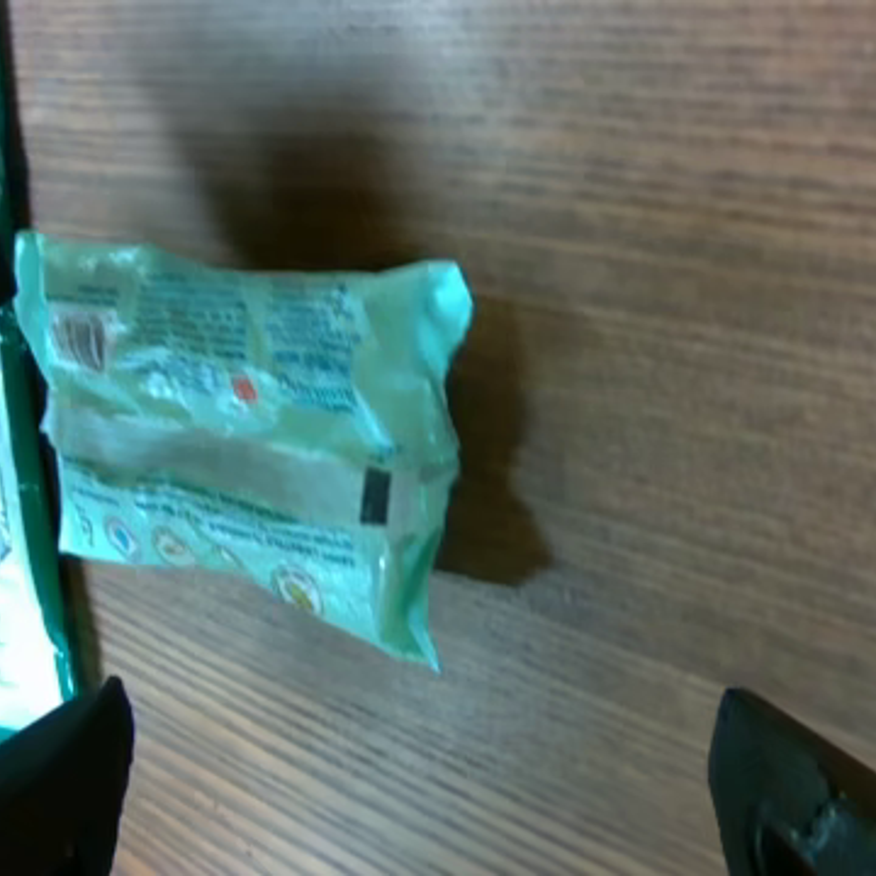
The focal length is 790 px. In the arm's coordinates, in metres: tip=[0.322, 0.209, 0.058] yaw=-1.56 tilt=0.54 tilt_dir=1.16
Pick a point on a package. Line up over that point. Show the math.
Package: at (246, 414)
Where the gripper would land: (594, 547)
Gap right in the image ≈ -0.064 m
Gap up in the image ≈ 0.025 m
Image right, in the arm's axes = (cos(yaw), sin(yaw)) = (cos(-1.56), sin(-1.56)) = (0.011, -1.000)
Image up, in the arm's axes = (-sin(yaw), cos(yaw)) = (1.000, 0.011)
Move = gap right * image right + gap up * image up = -0.064 * (0.011, -1.000) + 0.025 * (1.000, 0.011) = (0.024, 0.064) m
Goal = tip + move = (0.322, 0.209) + (0.024, 0.064) = (0.346, 0.273) m
Distance to move = sqrt(0.024^2 + 0.064^2) = 0.068 m
Lined up before moving (within 0.02 m)? 0.068 >= 0.02, so no
